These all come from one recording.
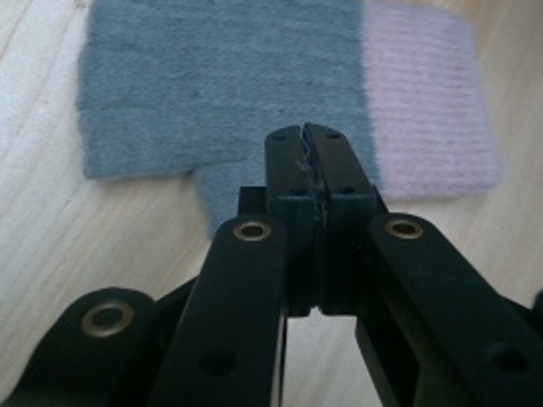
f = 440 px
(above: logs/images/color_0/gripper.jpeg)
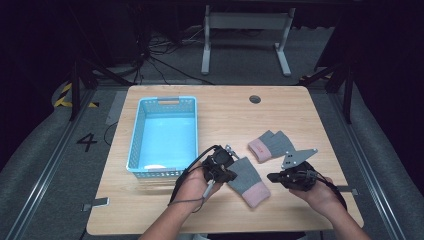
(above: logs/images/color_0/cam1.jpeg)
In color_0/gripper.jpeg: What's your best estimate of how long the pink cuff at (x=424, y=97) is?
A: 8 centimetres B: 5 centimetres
A
